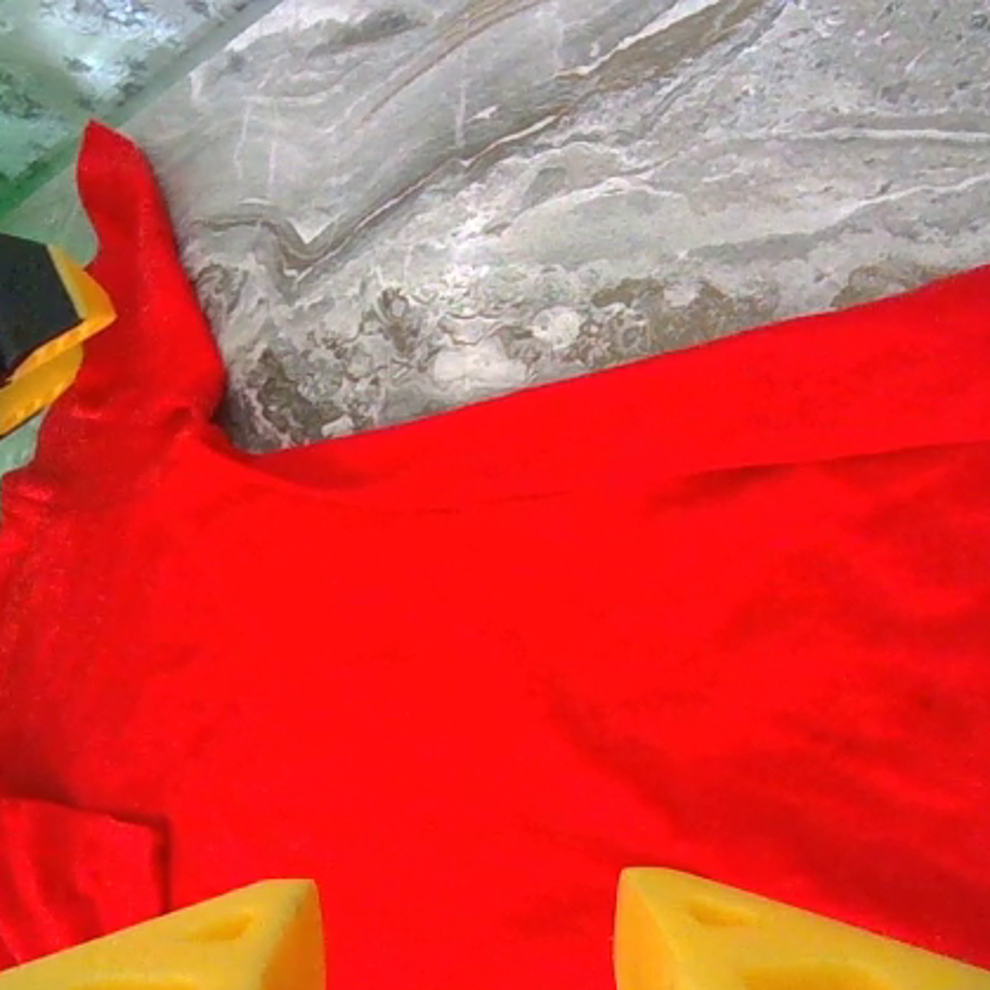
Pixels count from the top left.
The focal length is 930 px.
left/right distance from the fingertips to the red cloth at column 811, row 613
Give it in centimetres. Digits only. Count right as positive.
7.6
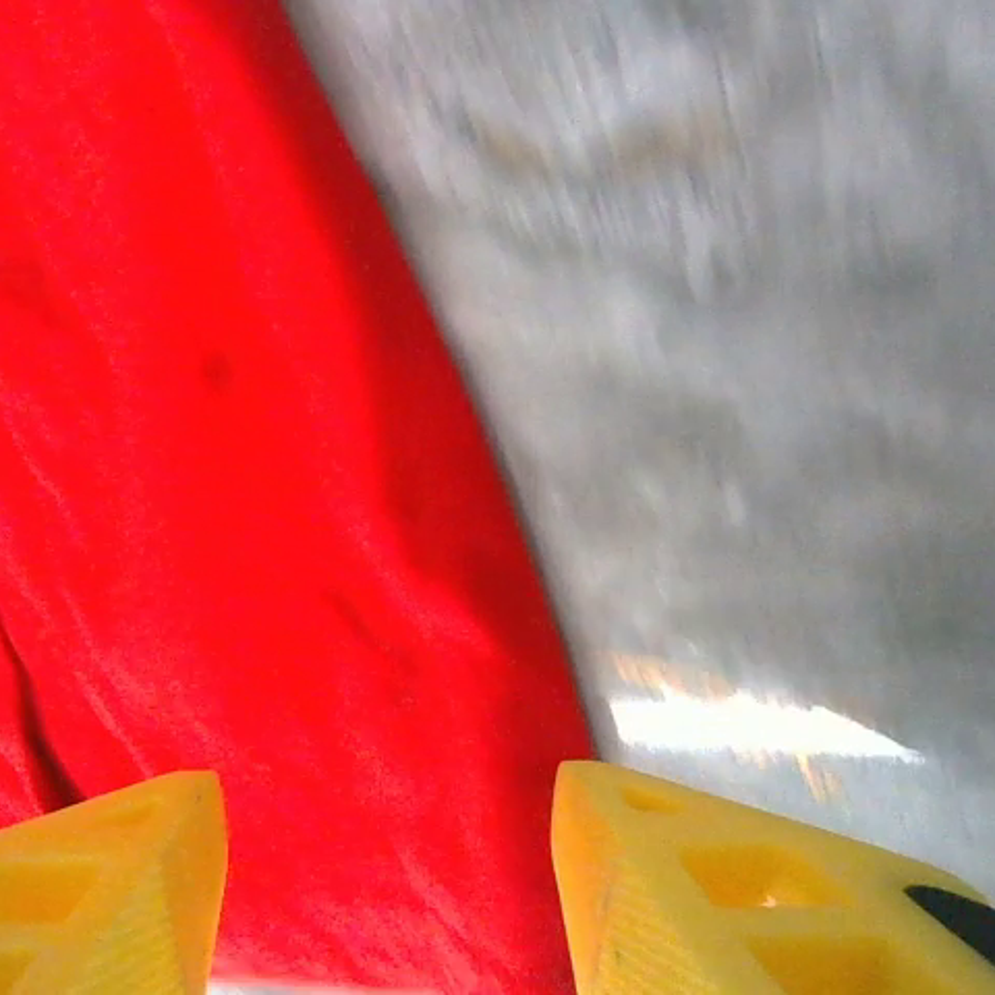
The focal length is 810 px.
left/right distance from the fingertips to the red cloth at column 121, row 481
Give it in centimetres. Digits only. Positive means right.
-5.3
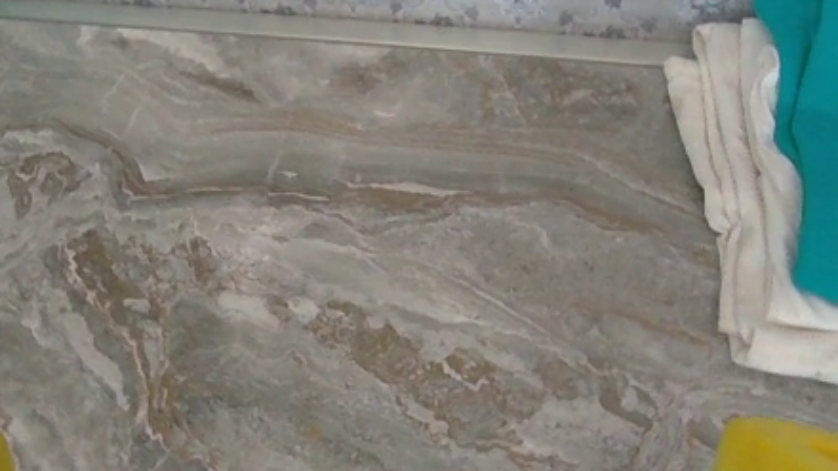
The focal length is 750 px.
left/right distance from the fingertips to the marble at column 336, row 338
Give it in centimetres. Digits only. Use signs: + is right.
-1.1
